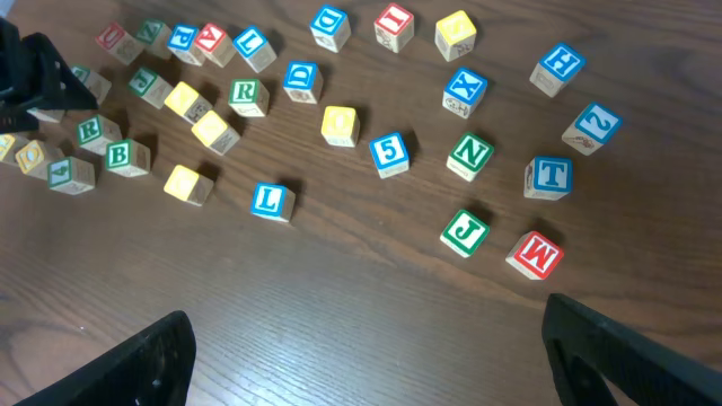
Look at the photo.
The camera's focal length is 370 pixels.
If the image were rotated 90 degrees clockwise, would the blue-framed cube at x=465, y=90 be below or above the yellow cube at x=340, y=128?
Below

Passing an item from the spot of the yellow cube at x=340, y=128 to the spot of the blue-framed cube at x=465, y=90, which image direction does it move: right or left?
Right

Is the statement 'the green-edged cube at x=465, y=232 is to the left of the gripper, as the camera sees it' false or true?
False

